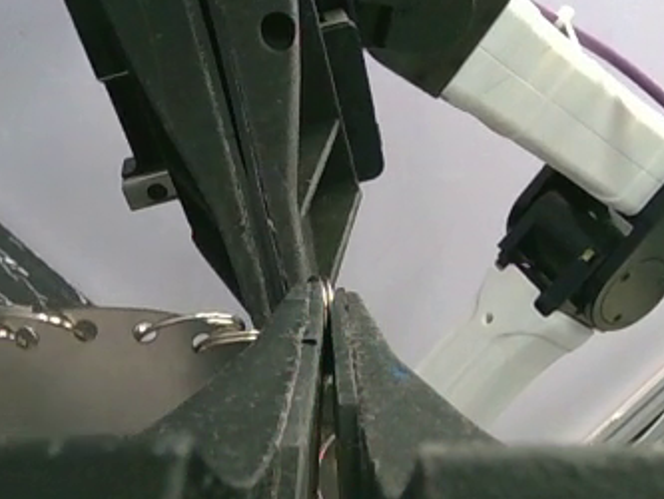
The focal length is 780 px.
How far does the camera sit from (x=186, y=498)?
0.03 m

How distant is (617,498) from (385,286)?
80.6 centimetres

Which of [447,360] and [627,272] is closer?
[627,272]

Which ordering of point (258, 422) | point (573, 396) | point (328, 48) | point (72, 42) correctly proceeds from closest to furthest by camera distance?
point (258, 422) → point (328, 48) → point (72, 42) → point (573, 396)

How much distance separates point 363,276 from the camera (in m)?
0.83

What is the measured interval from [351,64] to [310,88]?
0.01 meters

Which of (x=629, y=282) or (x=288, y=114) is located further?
(x=629, y=282)

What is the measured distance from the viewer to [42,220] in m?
0.82

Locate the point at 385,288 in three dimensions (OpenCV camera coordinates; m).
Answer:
(0.058, 0.041, 0.837)

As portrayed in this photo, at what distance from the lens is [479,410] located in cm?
52.2

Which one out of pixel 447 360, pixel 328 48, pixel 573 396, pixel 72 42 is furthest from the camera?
pixel 573 396

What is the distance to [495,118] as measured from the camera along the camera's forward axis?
1.209 ft

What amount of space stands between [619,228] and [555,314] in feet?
0.22

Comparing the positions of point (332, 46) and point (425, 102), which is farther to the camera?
point (425, 102)

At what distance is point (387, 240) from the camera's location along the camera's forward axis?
824 millimetres

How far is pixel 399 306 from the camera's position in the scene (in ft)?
2.76

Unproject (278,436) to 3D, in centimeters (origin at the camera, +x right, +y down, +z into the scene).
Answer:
(-0.5, 1.8, 7.9)

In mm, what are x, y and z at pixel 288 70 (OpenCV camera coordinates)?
(-10, -41, 179)

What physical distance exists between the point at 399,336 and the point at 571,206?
390 millimetres

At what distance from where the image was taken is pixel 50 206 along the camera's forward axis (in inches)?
32.12

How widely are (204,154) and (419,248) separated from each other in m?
0.66

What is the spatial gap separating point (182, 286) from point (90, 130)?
0.615 feet

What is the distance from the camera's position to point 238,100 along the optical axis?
0.18m
